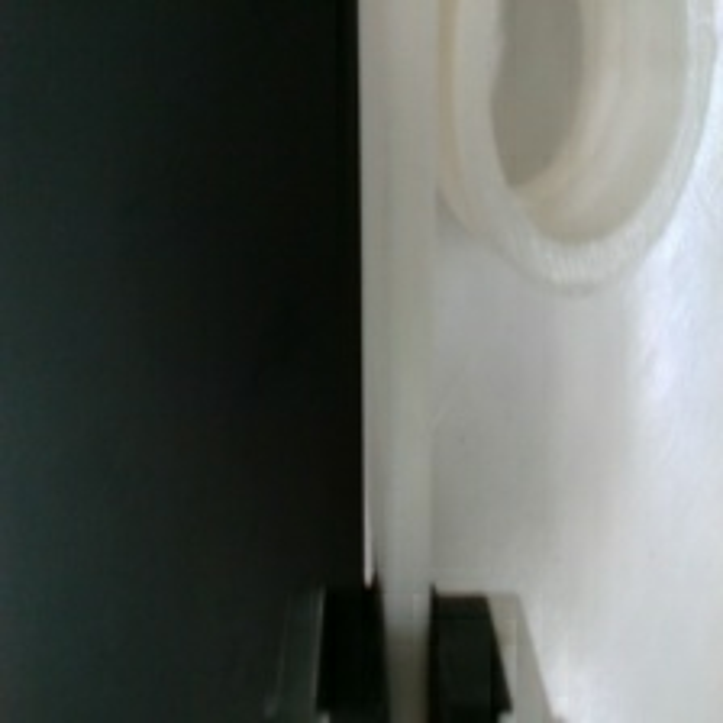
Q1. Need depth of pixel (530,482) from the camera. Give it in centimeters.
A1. Approx. 11.5 centimeters

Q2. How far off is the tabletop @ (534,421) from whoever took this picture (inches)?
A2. Approx. 4.4 inches

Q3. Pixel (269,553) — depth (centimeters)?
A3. Approx. 10.8 centimeters

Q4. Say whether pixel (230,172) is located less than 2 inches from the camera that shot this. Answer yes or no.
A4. No

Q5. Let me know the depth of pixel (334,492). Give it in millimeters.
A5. Approx. 107 millimeters

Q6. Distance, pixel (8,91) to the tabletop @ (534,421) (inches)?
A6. Approx. 4.3 inches

